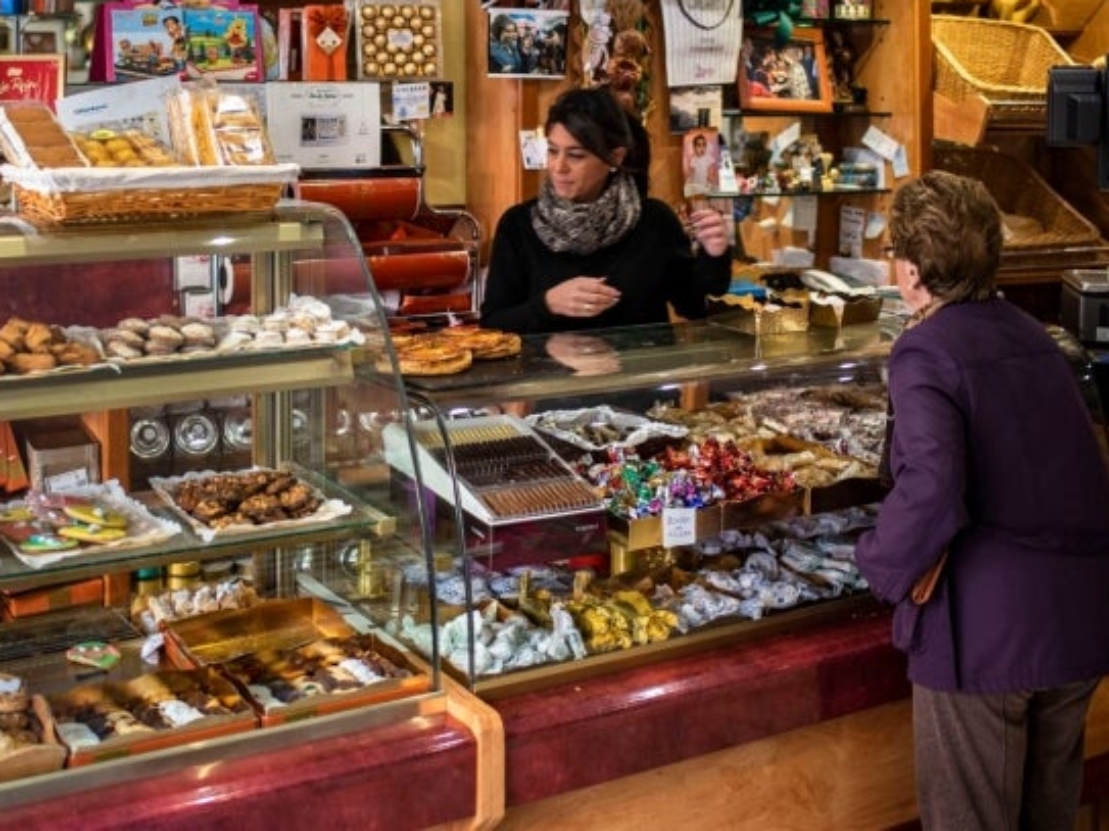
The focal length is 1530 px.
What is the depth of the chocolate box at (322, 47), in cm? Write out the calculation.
Edges: (325, 4), (325, 82)
True size ≈ 25.1 cm
Apparent size = 82 - 4 = 78 px
Depth = focal length · true size / apparent size = 1530 · 25.1 / 78 = 492.3 cm
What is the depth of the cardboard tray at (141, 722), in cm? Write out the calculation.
Edges: (55, 731), (243, 693)
True size ≈ 30.4 cm
Apparent size = √((243 - 55)² + (731 - 693)²) = 192 px
Depth = focal length · true size / apparent size = 1530 · 30.4 / 192 = 242.2 cm
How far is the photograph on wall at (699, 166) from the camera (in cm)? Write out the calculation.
Edges: (701, 128), (701, 196)
True size ≈ 25.0 cm
Apparent size = 196 - 128 = 68 px
Depth = focal length · true size / apparent size = 1530 · 25.0 / 68 = 562.5 cm
